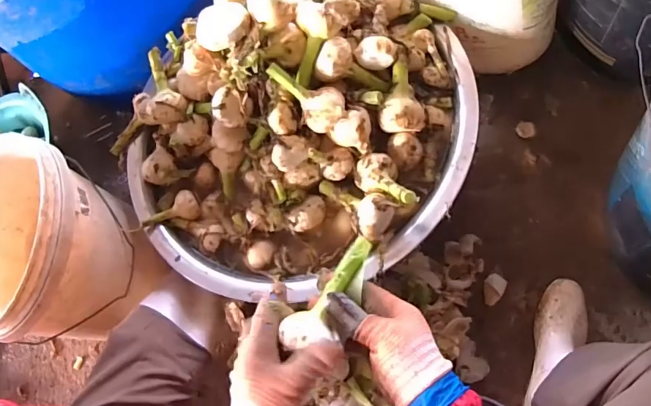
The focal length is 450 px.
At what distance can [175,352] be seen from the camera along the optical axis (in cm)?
57.6

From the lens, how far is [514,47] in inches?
26.99

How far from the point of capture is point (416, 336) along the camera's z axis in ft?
1.206

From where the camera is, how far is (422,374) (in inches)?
13.63

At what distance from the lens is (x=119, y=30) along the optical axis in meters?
0.717

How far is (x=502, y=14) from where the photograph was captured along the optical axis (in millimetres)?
613

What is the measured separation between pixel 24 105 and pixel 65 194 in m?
0.612

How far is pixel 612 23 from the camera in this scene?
0.601 m

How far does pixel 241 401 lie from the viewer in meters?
0.353

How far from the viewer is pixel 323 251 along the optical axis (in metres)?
0.610

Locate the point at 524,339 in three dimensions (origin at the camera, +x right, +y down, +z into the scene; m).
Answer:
(0.317, 0.219, 0.647)

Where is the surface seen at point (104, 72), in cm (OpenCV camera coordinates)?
(-45.5, -26.6, 81.7)

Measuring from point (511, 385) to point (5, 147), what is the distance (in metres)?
0.887

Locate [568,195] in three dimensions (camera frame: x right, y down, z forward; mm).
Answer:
(421, -14, 700)
